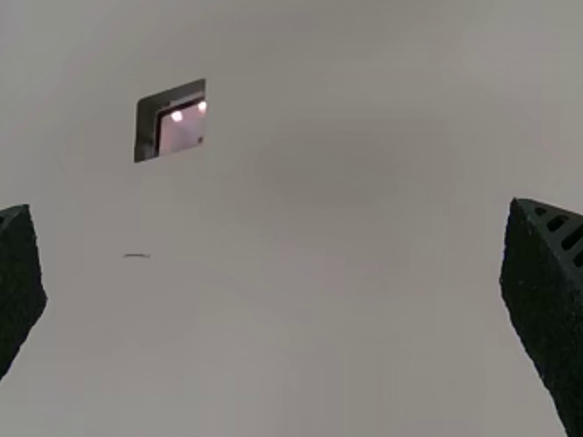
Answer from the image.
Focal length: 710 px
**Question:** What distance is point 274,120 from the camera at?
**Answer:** Maybe 45.7 cm.

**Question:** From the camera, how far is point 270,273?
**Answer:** The camera is 42.7 cm from point 270,273.

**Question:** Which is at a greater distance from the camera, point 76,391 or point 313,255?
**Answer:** Point 76,391 is the more distant one.

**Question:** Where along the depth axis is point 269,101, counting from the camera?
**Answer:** Approximately 46.3 cm.

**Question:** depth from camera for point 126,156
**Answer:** 51.6 cm from the camera.

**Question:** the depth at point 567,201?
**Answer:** Point 567,201 sits about 35.3 cm away.

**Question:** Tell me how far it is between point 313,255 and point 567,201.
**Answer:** Roughly 14.5 cm in a straight line.

